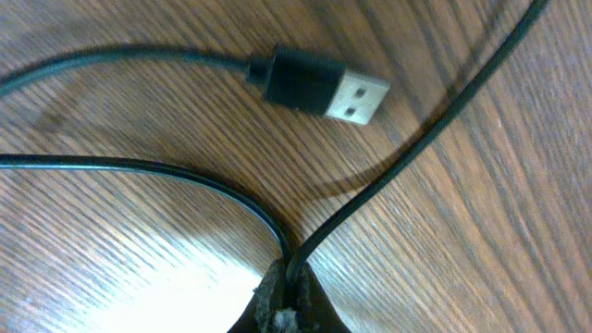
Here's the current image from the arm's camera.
(1) Quick one: gripper-relative move to the plug at [307, 81], all three components? In inches, please.
Solution: right 0.1 inches; up 2.3 inches; forward 0.2 inches
